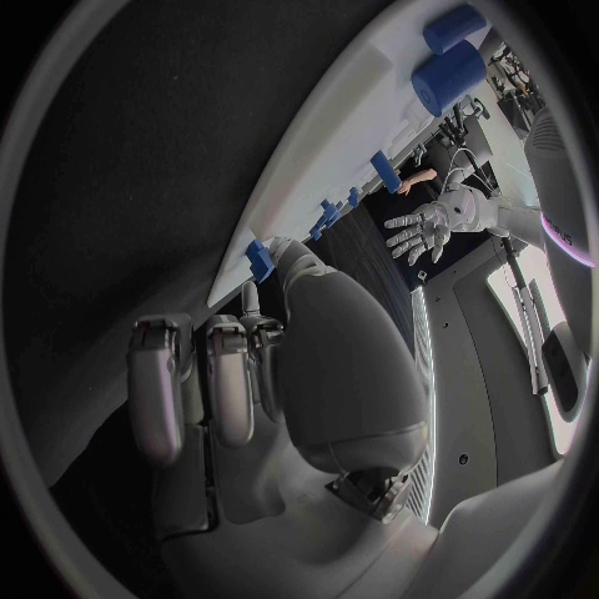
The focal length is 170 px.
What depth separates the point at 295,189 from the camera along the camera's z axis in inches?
3.14

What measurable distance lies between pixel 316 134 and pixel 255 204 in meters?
0.047

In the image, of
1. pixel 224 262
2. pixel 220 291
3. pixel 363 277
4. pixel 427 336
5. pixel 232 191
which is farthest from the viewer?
pixel 427 336

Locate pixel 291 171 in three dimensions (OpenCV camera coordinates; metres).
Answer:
(-0.002, -0.051, 0.075)

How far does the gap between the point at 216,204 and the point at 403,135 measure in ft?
0.909

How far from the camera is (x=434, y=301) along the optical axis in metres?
2.275

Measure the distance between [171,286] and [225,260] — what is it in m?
0.046

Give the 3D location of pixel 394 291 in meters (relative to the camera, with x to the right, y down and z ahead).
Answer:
(1.437, -0.090, 2.175)

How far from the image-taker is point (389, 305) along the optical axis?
188.1 centimetres

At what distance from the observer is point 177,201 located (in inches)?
2.07

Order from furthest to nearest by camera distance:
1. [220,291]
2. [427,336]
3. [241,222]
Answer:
[427,336]
[220,291]
[241,222]

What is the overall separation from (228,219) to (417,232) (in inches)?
17.40

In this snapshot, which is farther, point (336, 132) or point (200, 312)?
point (200, 312)

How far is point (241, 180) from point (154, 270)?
0.058m

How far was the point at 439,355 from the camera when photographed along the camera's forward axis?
5.598 feet

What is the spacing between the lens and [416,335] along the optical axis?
2258 mm

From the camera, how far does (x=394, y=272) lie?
243.8 cm

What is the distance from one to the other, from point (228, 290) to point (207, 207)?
128 mm

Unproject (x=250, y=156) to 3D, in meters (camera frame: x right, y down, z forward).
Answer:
(-0.021, -0.054, 0.066)

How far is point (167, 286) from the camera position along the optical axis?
0.088 meters

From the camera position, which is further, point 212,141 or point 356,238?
point 356,238

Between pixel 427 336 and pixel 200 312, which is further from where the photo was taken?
pixel 427 336

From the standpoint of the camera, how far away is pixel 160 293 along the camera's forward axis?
8.5 cm
